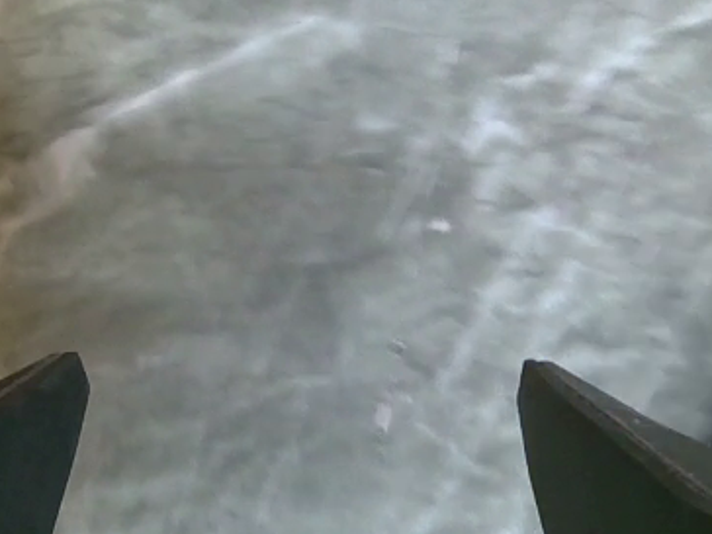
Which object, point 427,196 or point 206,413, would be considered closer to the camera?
point 206,413

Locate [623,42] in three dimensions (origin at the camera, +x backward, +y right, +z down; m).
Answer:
(-0.282, 0.097, -0.082)

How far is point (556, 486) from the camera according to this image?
0.409ft

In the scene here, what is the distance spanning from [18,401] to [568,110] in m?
0.22

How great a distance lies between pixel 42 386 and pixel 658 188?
0.26 m

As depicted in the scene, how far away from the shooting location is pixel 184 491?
234 mm

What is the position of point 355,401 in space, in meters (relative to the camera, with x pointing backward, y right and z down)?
(-0.259, 0.000, 0.046)

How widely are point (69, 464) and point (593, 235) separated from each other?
219 mm

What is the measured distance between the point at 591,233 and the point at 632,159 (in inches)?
1.30

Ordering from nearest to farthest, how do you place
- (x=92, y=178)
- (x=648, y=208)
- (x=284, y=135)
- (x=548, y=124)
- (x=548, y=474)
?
1. (x=548, y=474)
2. (x=92, y=178)
3. (x=284, y=135)
4. (x=548, y=124)
5. (x=648, y=208)

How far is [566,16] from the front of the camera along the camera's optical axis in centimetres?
26.7

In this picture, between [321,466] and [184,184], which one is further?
[321,466]

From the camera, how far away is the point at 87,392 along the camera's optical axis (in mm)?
151

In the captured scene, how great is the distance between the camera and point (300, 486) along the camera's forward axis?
0.836 feet

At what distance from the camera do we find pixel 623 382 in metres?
0.33

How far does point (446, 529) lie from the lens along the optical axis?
29.4cm

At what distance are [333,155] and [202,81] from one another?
0.152 feet

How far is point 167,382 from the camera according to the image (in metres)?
0.22

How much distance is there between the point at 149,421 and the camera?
0.22 m

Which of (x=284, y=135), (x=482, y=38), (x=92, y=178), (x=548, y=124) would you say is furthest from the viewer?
(x=548, y=124)

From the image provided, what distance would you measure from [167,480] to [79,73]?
4.76 inches

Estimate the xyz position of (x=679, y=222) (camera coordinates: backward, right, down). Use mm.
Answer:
(-320, 134, -19)

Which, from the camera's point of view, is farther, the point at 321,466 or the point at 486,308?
the point at 486,308
